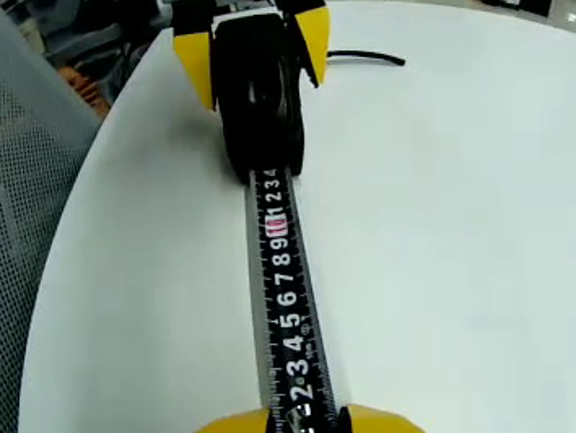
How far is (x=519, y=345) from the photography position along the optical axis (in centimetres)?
12.6

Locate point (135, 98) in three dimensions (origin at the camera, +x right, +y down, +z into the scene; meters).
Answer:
(-0.155, -0.122, 0.311)

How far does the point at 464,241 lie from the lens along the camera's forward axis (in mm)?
167

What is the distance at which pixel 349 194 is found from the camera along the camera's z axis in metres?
0.196

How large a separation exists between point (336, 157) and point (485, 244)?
0.352 feet

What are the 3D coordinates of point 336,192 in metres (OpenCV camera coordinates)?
(0.028, -0.014, 0.197)

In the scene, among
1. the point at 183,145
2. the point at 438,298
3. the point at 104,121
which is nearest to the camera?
the point at 438,298

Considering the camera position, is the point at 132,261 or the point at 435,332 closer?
the point at 435,332

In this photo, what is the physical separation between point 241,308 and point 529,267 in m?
0.154

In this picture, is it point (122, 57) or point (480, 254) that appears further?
point (122, 57)

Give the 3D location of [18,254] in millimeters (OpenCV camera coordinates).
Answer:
(-192, 21, 188)

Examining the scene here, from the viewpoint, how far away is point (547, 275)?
0.482 feet

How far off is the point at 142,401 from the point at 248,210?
0.374ft

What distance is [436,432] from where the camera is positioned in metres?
0.109

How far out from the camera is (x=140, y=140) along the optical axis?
0.257 m

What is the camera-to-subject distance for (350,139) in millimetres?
229

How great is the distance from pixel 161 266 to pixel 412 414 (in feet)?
0.468

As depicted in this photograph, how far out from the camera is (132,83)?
0.340m

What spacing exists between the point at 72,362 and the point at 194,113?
20.9 centimetres

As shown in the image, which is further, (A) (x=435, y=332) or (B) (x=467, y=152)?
(B) (x=467, y=152)

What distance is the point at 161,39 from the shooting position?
43.5cm

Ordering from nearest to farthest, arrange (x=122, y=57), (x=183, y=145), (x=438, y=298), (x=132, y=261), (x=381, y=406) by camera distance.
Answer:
1. (x=381, y=406)
2. (x=438, y=298)
3. (x=132, y=261)
4. (x=183, y=145)
5. (x=122, y=57)

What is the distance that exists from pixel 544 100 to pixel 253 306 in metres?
0.342
